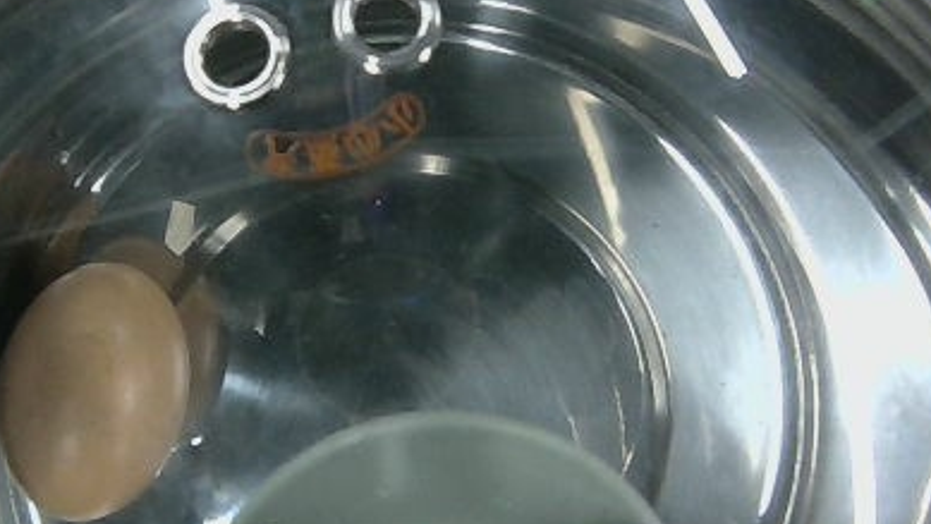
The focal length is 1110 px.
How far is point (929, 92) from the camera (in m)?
0.188
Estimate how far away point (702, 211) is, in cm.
24.8
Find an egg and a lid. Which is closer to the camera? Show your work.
Egg: at (92, 395), depth ≈ 23.8 cm
Lid: at (446, 192), depth ≈ 26.6 cm
Compare the depths: 23.8 < 26.6
Closer: egg
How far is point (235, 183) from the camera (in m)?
0.255
